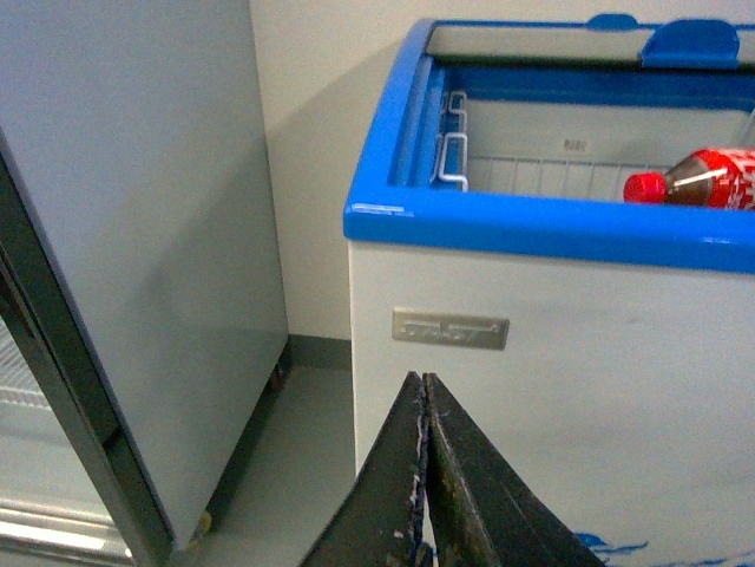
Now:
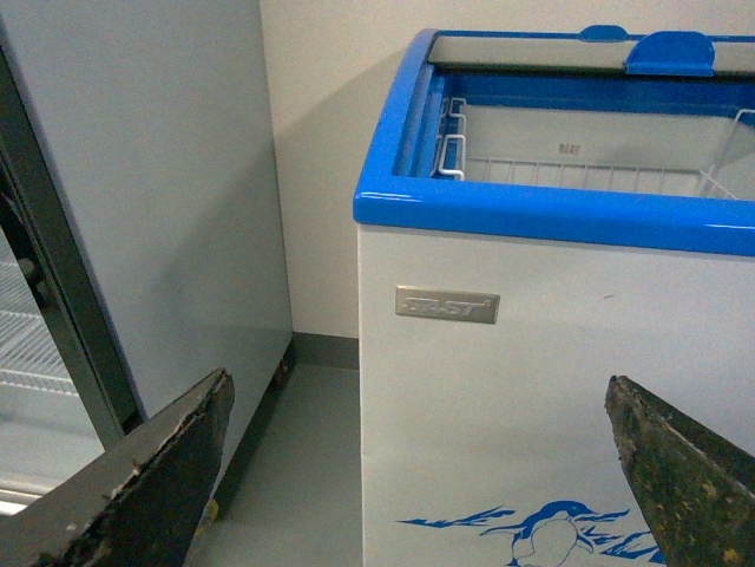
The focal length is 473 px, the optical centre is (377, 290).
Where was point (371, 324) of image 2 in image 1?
[365, 349]
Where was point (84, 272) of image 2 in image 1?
[57, 284]
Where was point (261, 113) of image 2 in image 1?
[252, 109]
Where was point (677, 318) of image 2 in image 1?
[709, 344]
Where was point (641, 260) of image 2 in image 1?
[670, 282]
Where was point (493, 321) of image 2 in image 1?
[502, 348]
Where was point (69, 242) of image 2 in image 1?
[38, 253]
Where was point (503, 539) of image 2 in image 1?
out of view
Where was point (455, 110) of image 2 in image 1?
[456, 105]
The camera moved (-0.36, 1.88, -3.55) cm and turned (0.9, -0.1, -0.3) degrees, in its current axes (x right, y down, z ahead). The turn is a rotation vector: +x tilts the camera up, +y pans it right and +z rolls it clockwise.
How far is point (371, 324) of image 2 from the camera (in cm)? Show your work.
In image 1: (365, 349)
Lens distortion: small
With the camera's turn undone = (365, 349) rotated by (-0.9, 0.1, 0.3) degrees = (365, 356)
Parallax in y = 356 - 324 = 32 px
Pixels from centre = 356 - 290 = 66 px
Depth = (focal length × move down - pixels from centre × move ahead) / parallax = (473 × 1.88 - 66 × (-3.55)) / 32 = (889.24 - (-234.3)) / 32 = 1123.54 / 32 = 35.1 cm
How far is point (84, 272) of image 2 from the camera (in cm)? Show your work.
In image 1: (57, 284)
Lens distortion: small
With the camera's turn undone = (57, 284) rotated by (-0.9, 0.1, 0.3) degrees = (58, 290)
Parallax in x = 58 - 84 = -26 px
Pixels from centre = 58 - 377 = -319 px
Depth = (focal length × move right - pixels from centre × move ahead) / parallax = (473 × (-0.36) - (-319) × (-3.55)) / (-26) = (-170.28 - 1132.45) / (-26) = -1302.73 / (-26) = 50.1 cm
